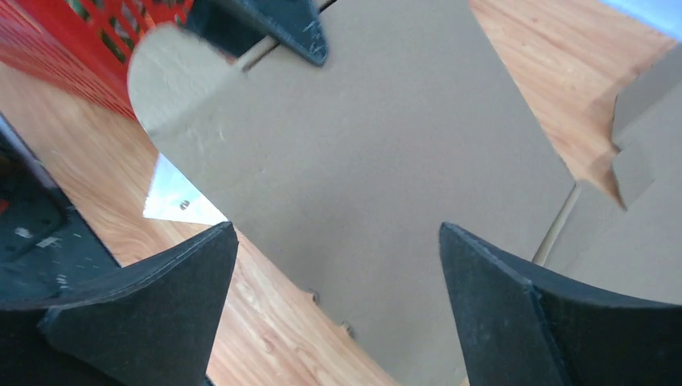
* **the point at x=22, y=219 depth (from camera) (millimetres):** 371
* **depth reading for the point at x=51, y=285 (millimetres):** 349
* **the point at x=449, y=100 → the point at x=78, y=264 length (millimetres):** 397
